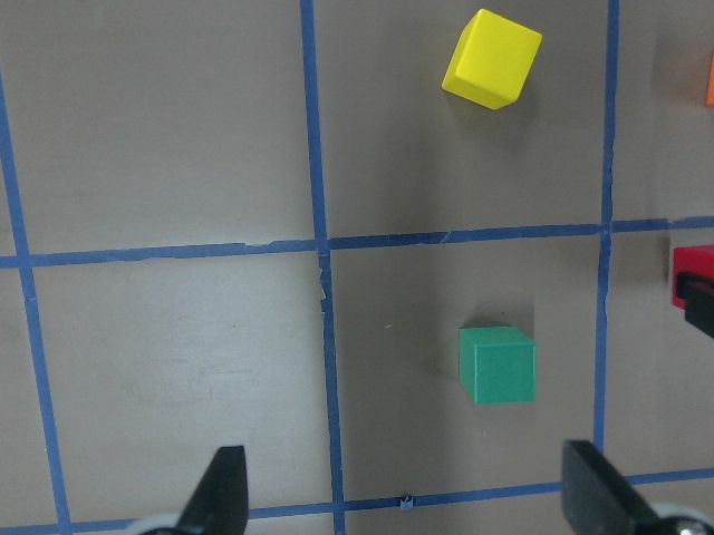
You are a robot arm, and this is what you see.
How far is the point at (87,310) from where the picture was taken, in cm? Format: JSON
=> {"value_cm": 42.4}
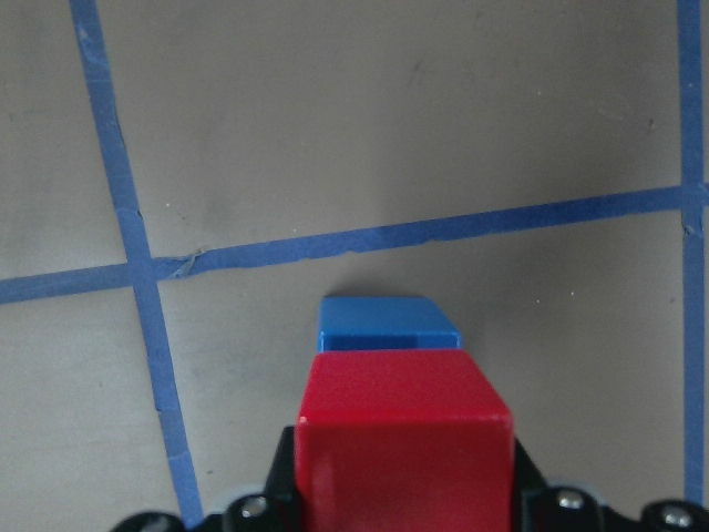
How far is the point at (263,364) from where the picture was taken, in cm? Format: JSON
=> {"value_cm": 22.4}
